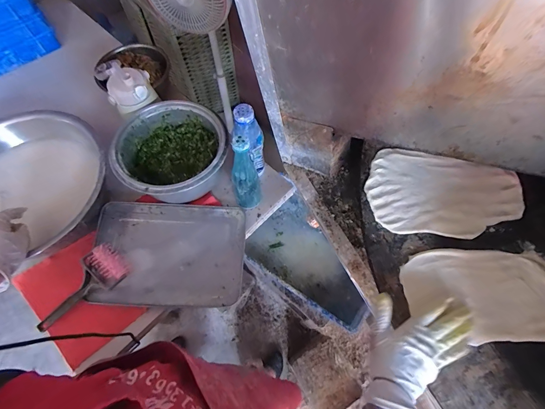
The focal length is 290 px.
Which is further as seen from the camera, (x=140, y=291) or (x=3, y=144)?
(x=3, y=144)

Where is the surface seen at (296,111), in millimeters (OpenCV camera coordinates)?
(40, -150, 465)

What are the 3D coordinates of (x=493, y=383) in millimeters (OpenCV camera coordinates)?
(318, 258, 413)

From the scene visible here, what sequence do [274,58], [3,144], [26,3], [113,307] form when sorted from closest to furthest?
[274,58], [113,307], [3,144], [26,3]

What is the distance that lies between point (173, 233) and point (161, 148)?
22.2cm

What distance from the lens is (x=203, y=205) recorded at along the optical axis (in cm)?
70.3

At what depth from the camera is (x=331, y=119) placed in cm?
45.2

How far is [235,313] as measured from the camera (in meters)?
1.32

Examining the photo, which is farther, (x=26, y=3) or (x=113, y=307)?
(x=26, y=3)

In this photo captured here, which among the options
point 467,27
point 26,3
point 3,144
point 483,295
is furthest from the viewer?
point 26,3

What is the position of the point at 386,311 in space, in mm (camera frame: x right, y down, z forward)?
(166, 155, 414)

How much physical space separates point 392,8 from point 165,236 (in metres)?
0.60

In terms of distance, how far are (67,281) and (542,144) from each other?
3.092ft

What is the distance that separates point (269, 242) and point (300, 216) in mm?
139

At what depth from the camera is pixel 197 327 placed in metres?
1.30

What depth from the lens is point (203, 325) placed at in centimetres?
130.7

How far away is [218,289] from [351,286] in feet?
1.52

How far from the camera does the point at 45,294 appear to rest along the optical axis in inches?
27.20

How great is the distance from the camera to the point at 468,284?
455 mm

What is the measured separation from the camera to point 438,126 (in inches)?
14.68

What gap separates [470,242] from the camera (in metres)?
0.47

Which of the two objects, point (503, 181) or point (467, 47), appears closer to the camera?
point (467, 47)

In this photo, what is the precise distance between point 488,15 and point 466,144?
17.9 centimetres
